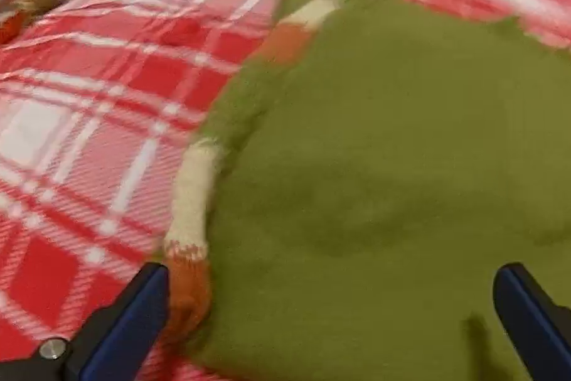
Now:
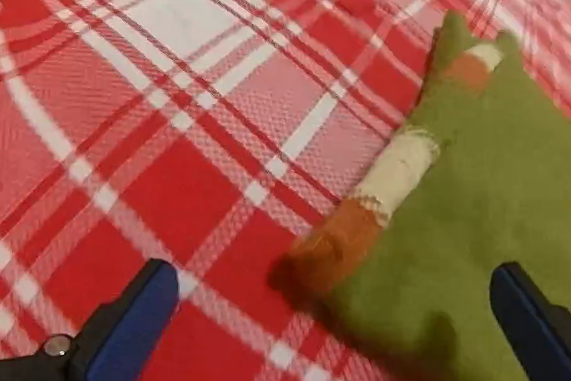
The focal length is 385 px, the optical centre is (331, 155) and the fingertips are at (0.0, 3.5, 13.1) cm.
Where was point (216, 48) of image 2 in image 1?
[53, 145]
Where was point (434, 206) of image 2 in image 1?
[255, 209]
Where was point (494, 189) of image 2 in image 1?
[326, 159]
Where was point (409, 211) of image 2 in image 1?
[224, 228]
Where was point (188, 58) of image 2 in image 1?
[34, 164]
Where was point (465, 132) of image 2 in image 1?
[268, 114]
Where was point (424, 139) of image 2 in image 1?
[207, 148]
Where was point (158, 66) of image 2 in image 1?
[14, 183]
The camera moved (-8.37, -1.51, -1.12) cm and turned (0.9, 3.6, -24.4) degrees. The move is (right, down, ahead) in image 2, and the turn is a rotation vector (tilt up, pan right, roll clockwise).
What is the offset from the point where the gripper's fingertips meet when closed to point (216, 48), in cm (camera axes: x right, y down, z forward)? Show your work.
Match in image 1: (53, 145)
Lens distortion: too large to triangulate
Depth ≈ 15.8 cm
Right of the camera ≈ -5.0 cm
Down from the camera ≈ -4.7 cm
From the fingertips = (right, down, depth) - fingertips = (-5.0, -4.7, 15.8) - (0.0, 3.5, 13.1) = (-5.0, -8.2, 2.7) cm
Between the fingers? no
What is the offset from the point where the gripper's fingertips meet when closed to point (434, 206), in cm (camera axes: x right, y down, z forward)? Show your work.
Match in image 1: (255, 209)
Lens distortion: small
Corrected for the turn = (255, 209) rotated by (-0.9, -3.6, 24.4) degrees = (213, 174)
Shift in x = 213 - 434 = -221 px
Pixels from centre = 213 - 331 = -118 px
Depth = (focal length · move right - pixels from centre · move ahead) / shift = (385 · (-8.37) - (-118) · (-1.12)) / (-221) = (-3222.45 - 132.16) / (-221) = -3354.61 / (-221) = 15.2 cm
Right of the camera ≈ 4.2 cm
Down from the camera ≈ 2.1 cm
From the fingertips = (right, down, depth) - fingertips = (4.2, 2.1, 15.2) - (0.0, 3.5, 13.1) = (4.2, -1.4, 2.1) cm
Between the fingers? no
